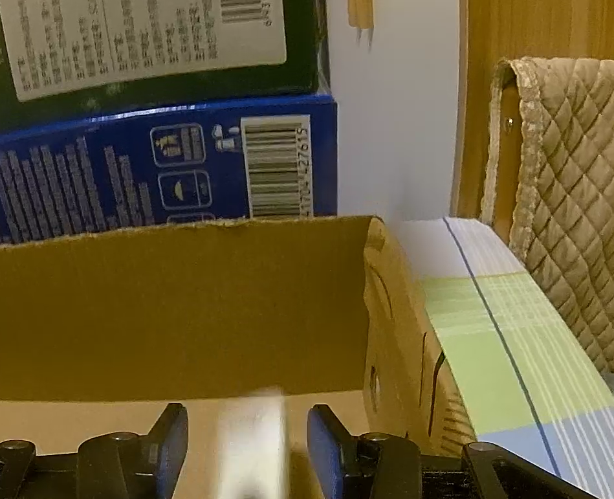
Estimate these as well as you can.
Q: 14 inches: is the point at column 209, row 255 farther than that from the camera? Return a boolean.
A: False
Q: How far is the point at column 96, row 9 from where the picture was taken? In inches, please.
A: 8.3 inches
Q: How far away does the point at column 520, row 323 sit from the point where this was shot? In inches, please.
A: 14.7 inches
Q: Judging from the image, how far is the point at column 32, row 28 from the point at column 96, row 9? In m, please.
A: 0.039 meters
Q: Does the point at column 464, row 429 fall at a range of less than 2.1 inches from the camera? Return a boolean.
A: False
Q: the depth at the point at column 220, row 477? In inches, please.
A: 10.1 inches
